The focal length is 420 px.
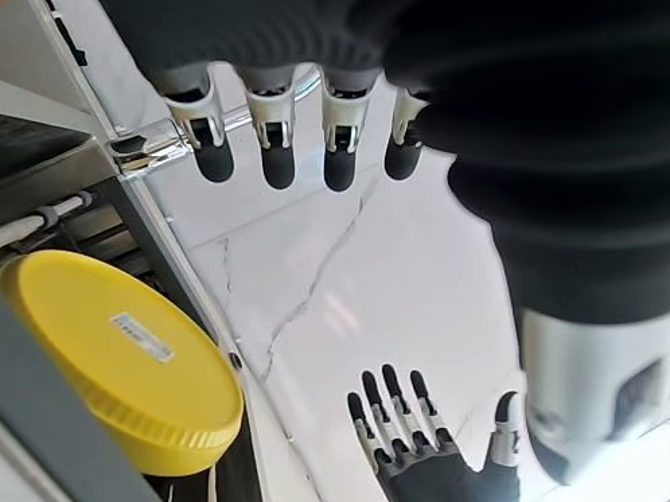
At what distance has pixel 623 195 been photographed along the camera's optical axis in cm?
6.1

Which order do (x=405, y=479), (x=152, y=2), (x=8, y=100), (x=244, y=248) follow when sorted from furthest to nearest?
(x=244, y=248), (x=405, y=479), (x=8, y=100), (x=152, y=2)

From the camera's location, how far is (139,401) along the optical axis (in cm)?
25.3

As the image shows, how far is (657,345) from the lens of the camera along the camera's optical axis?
3.06 inches

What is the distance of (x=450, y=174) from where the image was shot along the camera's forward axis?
0.253 ft

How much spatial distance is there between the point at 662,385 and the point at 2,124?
0.299 m

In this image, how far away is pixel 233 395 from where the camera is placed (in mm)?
346

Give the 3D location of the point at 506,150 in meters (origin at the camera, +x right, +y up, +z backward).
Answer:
(0.025, 0.015, -0.063)

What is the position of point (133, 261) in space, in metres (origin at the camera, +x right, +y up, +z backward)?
(-0.213, -0.012, -0.448)

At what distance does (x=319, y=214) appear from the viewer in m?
0.666

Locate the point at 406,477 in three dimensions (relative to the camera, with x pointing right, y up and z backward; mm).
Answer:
(54, -173, -309)

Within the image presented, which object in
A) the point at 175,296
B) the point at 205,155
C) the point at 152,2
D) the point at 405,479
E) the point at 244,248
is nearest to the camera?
the point at 152,2

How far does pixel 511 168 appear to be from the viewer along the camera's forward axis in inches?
2.58

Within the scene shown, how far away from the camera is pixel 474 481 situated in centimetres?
29.9

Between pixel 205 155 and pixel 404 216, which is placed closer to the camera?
pixel 205 155

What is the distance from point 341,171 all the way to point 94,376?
19.2cm

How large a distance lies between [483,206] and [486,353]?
81.6 centimetres

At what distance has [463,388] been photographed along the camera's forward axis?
0.817 m

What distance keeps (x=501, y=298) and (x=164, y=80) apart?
784 millimetres

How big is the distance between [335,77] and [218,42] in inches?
1.65

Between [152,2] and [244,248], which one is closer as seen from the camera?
[152,2]

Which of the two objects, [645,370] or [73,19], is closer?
[645,370]
